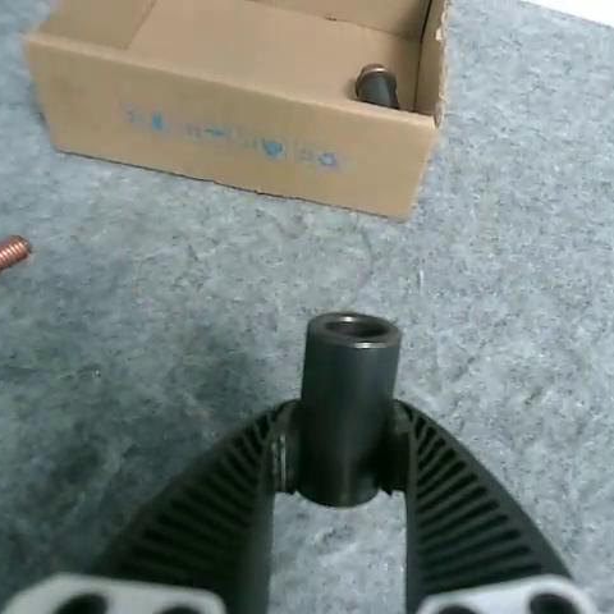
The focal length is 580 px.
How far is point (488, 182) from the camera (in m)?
0.275
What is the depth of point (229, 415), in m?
0.188
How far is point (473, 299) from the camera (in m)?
0.233
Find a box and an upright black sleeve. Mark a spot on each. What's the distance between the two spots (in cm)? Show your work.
Box: pixel (243, 128), depth ~ 21.9 cm
Upright black sleeve: pixel (351, 385), depth ~ 11.5 cm
Difference in the image plane ~ 9.5 cm
Depth difference = 21.9 - 11.5 = 10.4 cm
Distance = sqrt(difference in the image plane**2 + depth difference**2) = sqrt(9.5**2 + 10.4**2) = 14.1 cm
